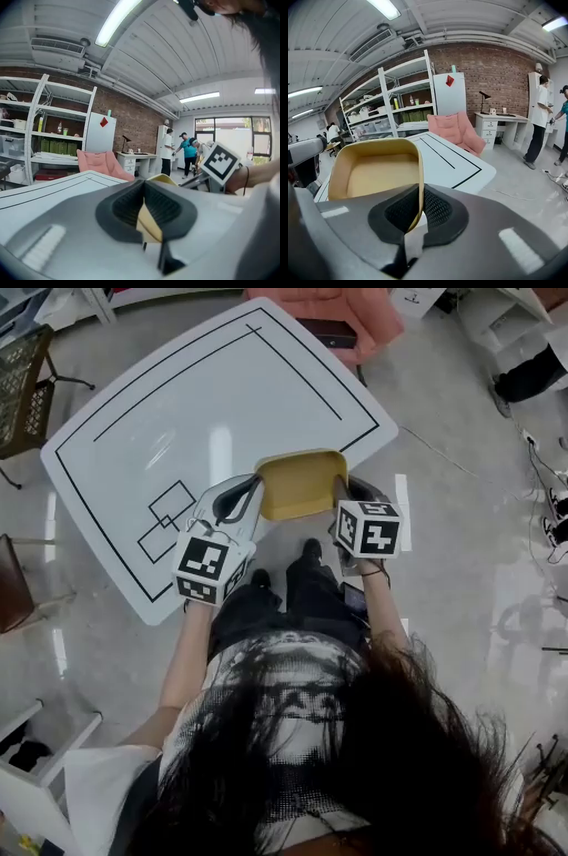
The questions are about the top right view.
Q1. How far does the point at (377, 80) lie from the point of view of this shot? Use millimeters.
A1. 1549mm.

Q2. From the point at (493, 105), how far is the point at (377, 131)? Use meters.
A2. 3.054m.

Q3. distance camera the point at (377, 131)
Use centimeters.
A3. 189.3cm.

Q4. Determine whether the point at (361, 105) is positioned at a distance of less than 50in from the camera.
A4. No.

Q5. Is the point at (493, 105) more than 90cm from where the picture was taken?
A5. Yes.

